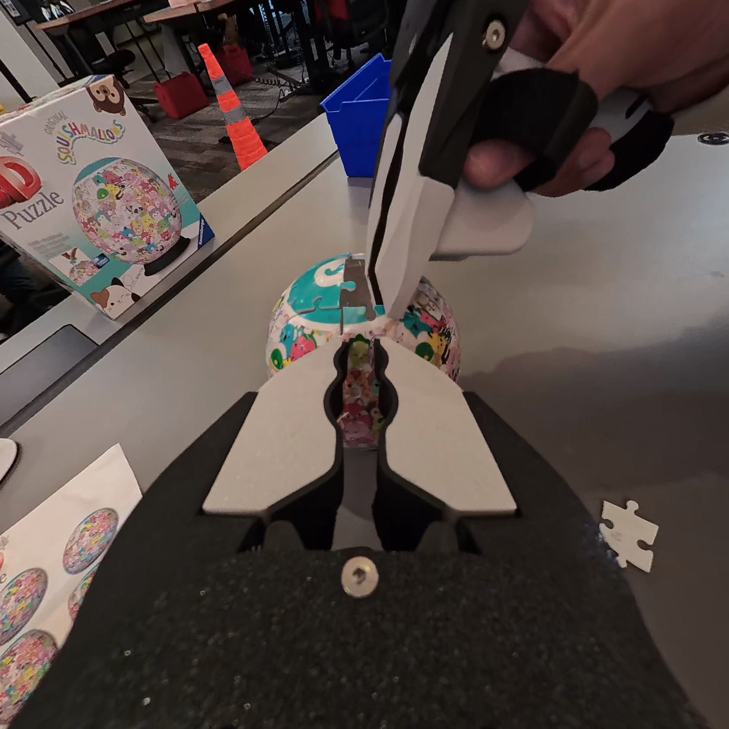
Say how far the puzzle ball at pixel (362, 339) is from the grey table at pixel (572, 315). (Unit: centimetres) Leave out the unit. 23.6
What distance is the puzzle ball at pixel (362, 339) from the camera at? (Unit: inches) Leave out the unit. 5.7
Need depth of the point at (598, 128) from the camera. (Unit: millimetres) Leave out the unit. 131
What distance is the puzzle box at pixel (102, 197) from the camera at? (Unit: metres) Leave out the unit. 0.351
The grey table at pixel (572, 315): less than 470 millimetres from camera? Yes
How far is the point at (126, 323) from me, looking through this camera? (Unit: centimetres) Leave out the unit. 39.5
